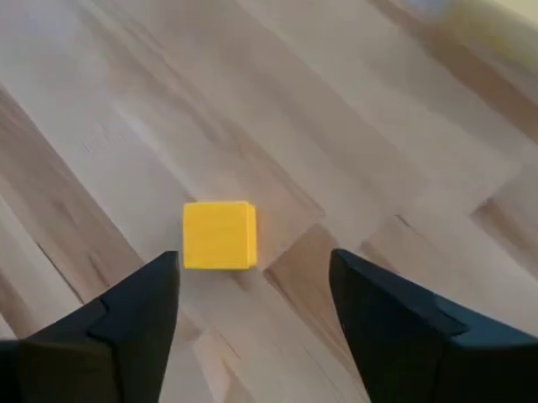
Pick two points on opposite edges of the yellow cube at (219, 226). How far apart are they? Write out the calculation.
Real span: about 3.0 cm
Edge pixels: (219, 202), (219, 269)
Apparent span = 269 - 202 = 67 px
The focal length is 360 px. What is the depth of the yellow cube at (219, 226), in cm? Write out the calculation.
Depth = focal length * real span / apparent span = 360 * 3.0 / 67 = 16.1 cm
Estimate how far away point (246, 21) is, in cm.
20.2
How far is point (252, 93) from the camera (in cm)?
19.7
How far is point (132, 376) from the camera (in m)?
0.068
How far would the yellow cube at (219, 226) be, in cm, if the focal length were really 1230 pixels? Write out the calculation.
Depth = focal length * real span / apparent span = 1230 * 3.0 / 67 = 55.1 cm
